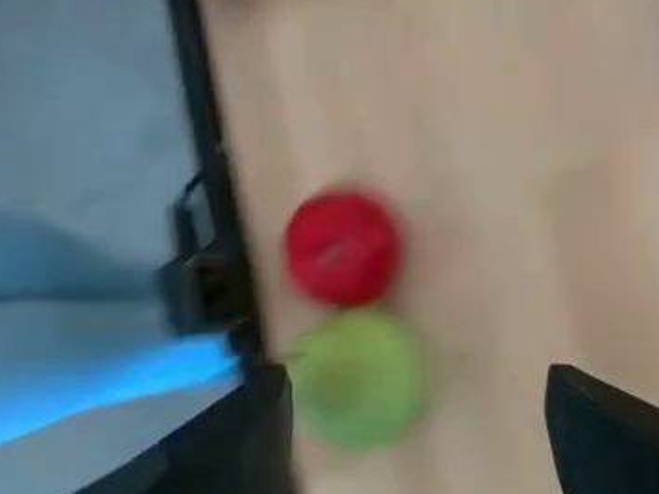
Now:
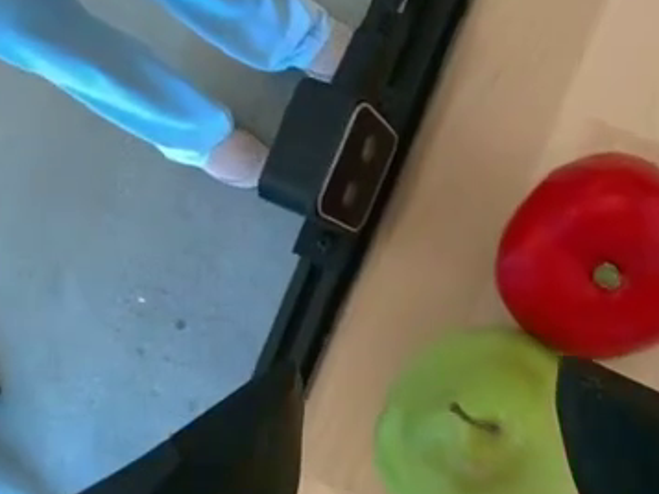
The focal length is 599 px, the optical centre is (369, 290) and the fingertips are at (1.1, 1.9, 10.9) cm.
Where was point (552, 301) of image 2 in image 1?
[342, 287]
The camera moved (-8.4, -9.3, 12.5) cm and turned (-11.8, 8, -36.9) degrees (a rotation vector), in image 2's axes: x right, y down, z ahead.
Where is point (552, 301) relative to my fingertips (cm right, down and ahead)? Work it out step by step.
Same point in image 1: (342, 287)
Lens distortion: small
Corrected for the turn = (342, 287) rotated by (11.8, -8, 36.9) degrees = (308, 126)
Parallax in x = 308 − 552 = -244 px
Pixels from centre = 308 − 369 = -61 px
Depth = (focal length × move right − pixels from centre × move ahead) ÷ parallax = (599 × (-8.4) − (-61) × 12.5) ÷ (-244) = (-5031.6 − (-762.5)) ÷ (-244) = -4269.1 ÷ (-244) = 17.5 cm
Right of the camera = (x − centre x) × depth ÷ focal length = (552 − 369) × 17.5 ÷ 599 = 5.3 cm
Down from the camera = (y − centre y) × depth ÷ focal length = (301 − 290) × 17.5 ÷ 599 = 0.3 cm
Offset = (right, down, depth) − fingertips = (5.3, 0.3, 17.5) − (1.1, 1.9, 10.9) = (4.2, -1.6, 6.6) cm
Between the fingers? no
